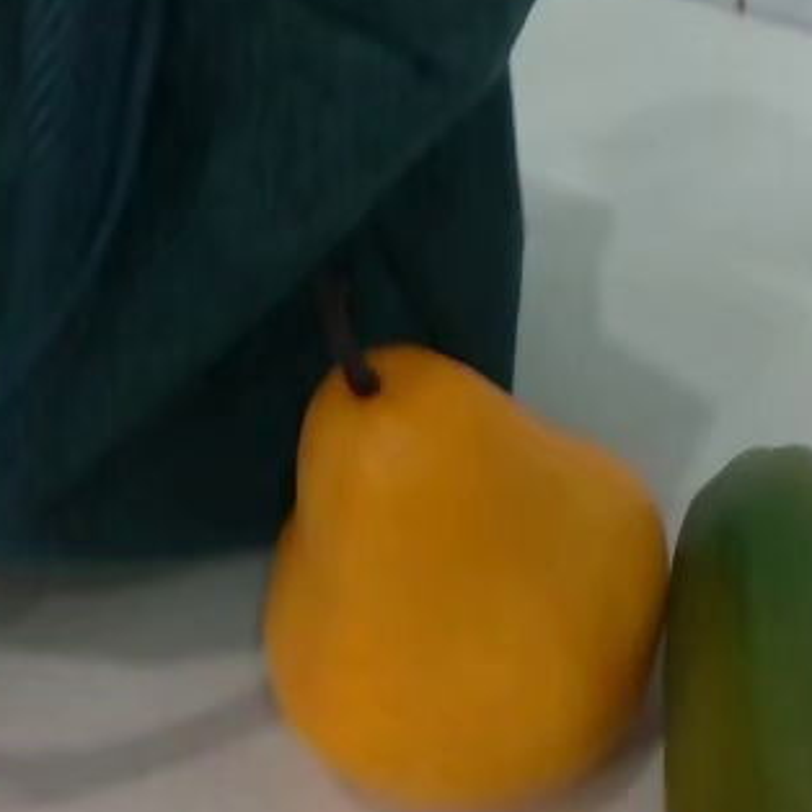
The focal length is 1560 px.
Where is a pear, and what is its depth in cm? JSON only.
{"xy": [466, 596], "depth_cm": 24.5}
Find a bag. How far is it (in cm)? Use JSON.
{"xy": [24, 102], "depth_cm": 19.3}
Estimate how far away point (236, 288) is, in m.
0.21
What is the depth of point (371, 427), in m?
0.25
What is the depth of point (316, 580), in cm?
25.3
